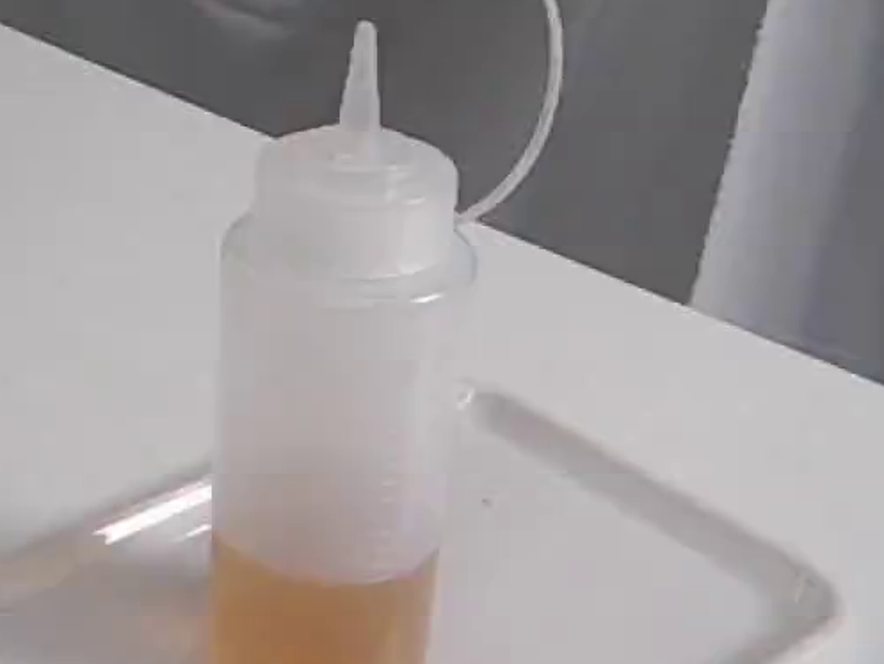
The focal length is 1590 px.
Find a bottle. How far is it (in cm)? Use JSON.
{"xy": [347, 248], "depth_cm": 40.4}
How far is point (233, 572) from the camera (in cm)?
46.8
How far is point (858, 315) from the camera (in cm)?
139.1
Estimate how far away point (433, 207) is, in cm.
41.1
